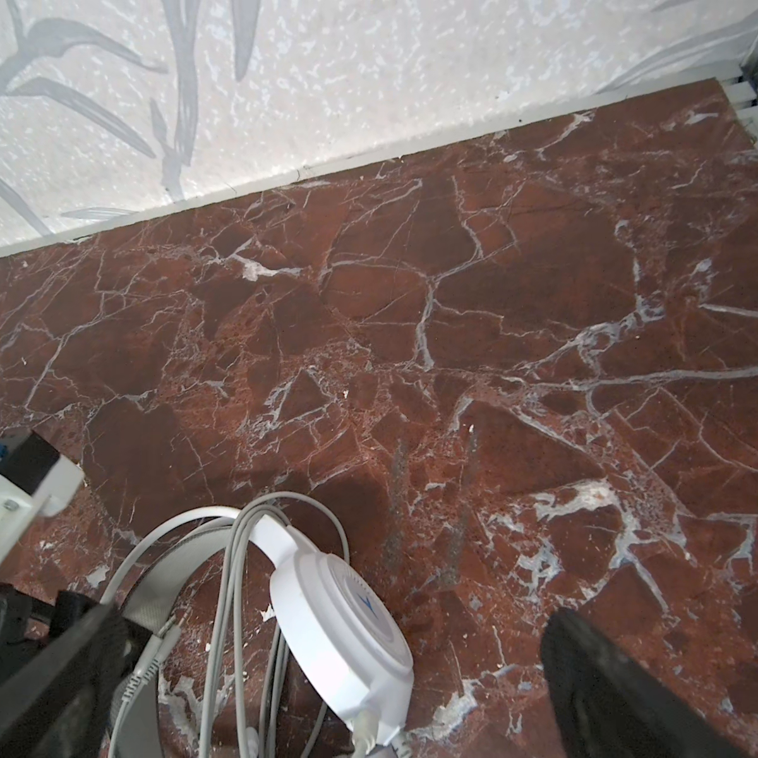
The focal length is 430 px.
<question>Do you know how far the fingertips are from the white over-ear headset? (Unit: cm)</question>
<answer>12.7 cm</answer>
